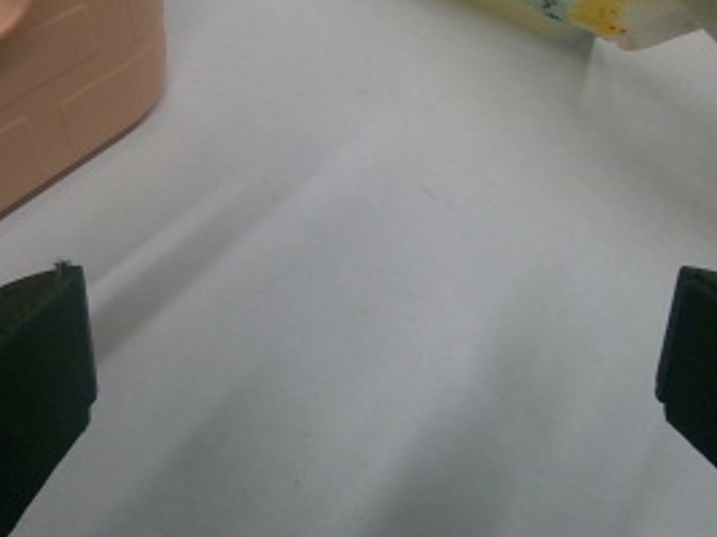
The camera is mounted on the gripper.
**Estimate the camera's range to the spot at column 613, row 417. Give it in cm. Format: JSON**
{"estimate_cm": 14.2}

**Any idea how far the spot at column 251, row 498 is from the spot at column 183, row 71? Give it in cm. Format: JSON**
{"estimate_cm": 12.8}

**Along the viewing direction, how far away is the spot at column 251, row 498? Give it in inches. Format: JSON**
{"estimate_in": 4.7}

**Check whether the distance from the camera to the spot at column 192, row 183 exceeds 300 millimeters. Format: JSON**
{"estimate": false}

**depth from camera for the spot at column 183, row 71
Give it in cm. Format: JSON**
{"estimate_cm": 17.8}

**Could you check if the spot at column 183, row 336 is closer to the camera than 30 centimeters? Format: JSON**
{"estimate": true}

